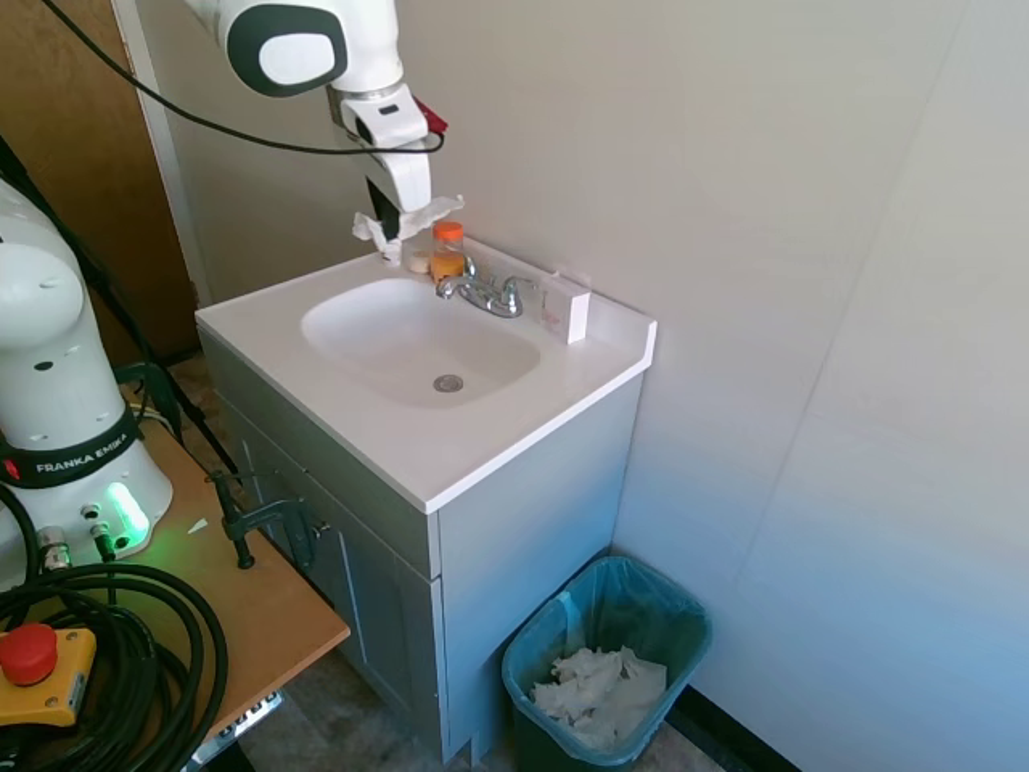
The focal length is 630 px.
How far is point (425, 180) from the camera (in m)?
0.722
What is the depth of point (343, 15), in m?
0.615
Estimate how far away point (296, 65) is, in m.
0.609
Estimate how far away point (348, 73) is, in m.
0.657
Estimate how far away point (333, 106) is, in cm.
70.2
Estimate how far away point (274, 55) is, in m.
0.594
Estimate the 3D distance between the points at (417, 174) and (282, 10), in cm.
19.8
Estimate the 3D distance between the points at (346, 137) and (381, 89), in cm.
12.8
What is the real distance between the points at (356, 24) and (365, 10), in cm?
1.6
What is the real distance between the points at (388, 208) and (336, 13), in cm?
24.6
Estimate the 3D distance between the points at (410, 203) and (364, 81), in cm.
13.3
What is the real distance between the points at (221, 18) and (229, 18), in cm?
2.0
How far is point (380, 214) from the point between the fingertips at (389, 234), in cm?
4.2
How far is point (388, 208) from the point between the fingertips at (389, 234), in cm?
5.4
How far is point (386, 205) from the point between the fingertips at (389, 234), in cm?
6.0
